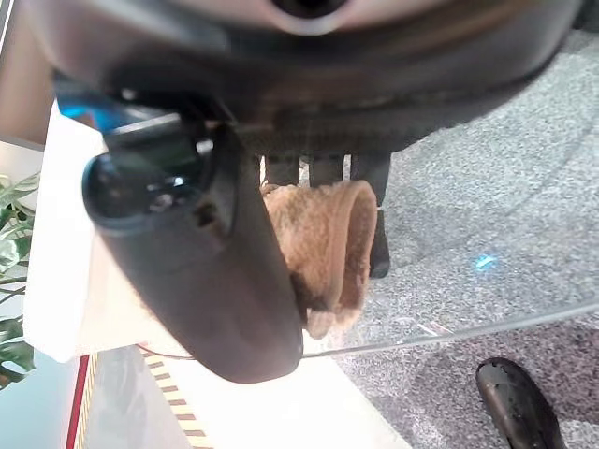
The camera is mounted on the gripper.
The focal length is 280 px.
### Is it the spot at x=255, y=194 or the spot at x=540, y=386 that's farther from the camera?
The spot at x=540, y=386

### Is it the spot at x=394, y=335 or the spot at x=557, y=195 that's farther from the camera?
The spot at x=394, y=335

### Between the spot at x=394, y=335 and the spot at x=465, y=388, what's the distance? No need to be exact.
13 centimetres

### what is distance of the spot at x=542, y=119 to the camera
No need to be exact.
42 centimetres

